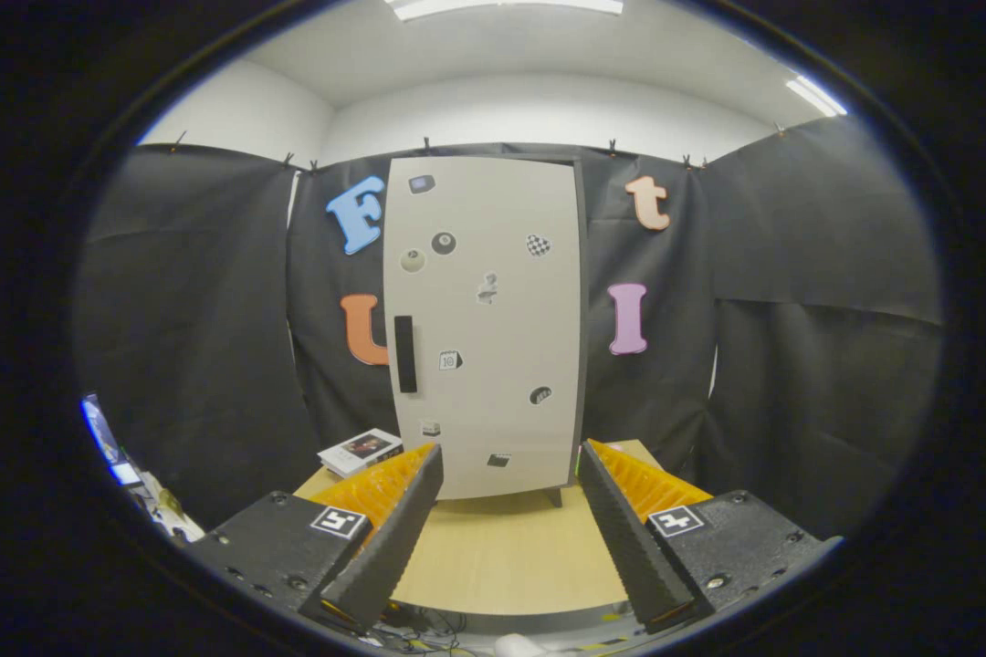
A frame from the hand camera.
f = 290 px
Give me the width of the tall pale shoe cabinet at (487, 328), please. 36.1 centimeters
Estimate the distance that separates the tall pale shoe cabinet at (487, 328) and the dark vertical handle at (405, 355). 15.7 centimeters
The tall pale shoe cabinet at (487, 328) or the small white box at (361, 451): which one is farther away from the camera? The small white box
